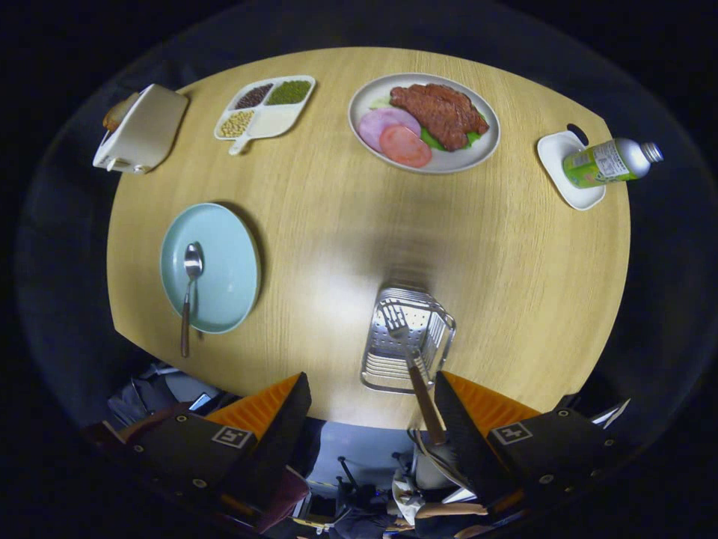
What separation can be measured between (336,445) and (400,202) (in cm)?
149.5

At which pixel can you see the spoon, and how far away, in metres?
(190, 288), 0.320 metres

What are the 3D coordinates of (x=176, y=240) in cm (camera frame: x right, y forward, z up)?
(-29.0, 30.9, 5.6)

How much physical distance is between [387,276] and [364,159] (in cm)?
17.1

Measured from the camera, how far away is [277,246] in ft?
1.00

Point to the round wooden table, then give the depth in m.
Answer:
[336, 217], 0.292 m

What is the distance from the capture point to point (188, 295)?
30.6cm

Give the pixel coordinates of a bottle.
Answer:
[609, 161]

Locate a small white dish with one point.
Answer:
(586, 198)

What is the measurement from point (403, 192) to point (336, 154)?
4.15 inches

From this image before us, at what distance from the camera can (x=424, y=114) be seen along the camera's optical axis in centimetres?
24.2

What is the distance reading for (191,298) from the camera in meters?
0.32

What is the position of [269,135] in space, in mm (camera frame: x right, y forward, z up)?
(-127, 278, 214)

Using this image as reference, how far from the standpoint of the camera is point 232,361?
33.6 cm

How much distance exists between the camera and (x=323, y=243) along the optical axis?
297 mm

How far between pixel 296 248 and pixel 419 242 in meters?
0.15

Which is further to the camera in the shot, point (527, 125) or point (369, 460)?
point (369, 460)

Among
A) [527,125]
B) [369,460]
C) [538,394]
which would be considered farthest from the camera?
[369,460]

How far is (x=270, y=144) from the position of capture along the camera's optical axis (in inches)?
11.56

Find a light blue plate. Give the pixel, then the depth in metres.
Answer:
(227, 254), 0.309 metres

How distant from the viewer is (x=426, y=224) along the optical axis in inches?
10.98

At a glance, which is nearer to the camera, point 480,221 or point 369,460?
point 480,221

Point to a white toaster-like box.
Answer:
(141,129)
